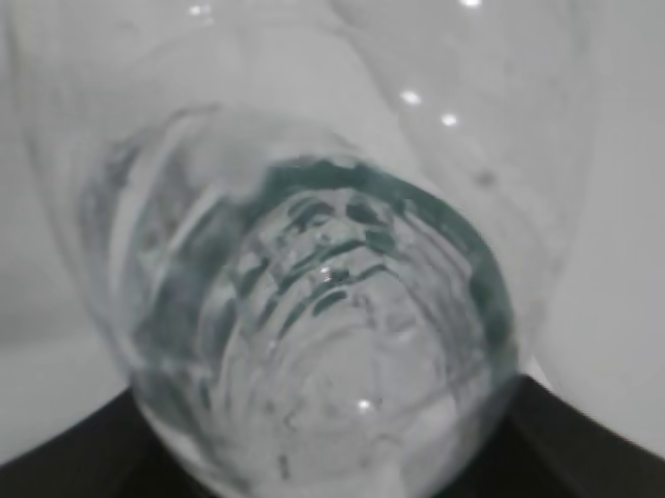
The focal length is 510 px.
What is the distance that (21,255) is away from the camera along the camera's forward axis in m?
0.21

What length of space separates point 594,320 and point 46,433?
1.212 ft

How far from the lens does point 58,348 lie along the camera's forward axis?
0.20 m

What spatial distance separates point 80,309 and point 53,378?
0.03 meters

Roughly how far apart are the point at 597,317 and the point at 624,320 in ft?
0.06

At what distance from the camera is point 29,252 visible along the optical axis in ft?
0.71

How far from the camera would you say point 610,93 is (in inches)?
14.32

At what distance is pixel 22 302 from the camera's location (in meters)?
0.20

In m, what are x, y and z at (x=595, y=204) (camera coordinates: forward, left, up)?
(0.382, -0.194, 0.019)

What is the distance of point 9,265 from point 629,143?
14.93 inches

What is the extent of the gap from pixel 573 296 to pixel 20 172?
379 millimetres

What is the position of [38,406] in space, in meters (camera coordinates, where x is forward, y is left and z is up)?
(0.188, 0.108, -0.064)

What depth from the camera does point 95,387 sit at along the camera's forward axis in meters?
0.20

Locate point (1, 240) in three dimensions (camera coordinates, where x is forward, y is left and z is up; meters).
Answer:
(0.211, 0.137, -0.004)

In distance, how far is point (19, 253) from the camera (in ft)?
0.70

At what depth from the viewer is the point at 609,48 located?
36.1 centimetres

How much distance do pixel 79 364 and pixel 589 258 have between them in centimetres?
35.1

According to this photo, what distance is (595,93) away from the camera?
36.9 centimetres
